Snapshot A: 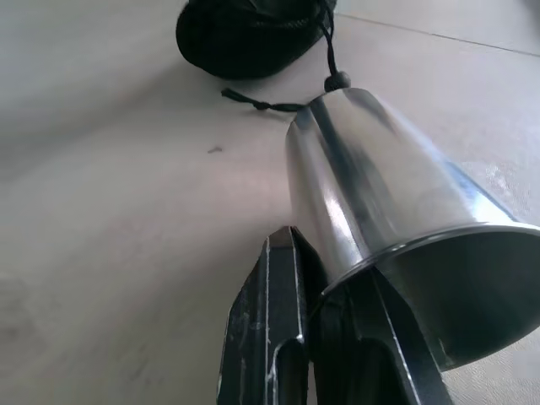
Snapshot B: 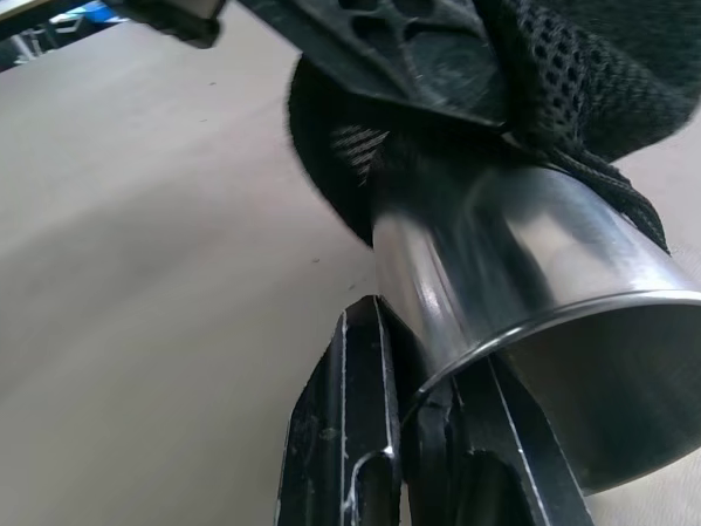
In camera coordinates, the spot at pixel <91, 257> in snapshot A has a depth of 12.8 cm.
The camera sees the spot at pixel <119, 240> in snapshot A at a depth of 13.3 cm.
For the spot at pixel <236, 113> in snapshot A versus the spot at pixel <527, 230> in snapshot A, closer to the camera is the spot at pixel <527, 230> in snapshot A.
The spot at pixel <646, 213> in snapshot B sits 7.7 cm from the camera.
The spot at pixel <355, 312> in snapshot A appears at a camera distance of 6.2 cm.
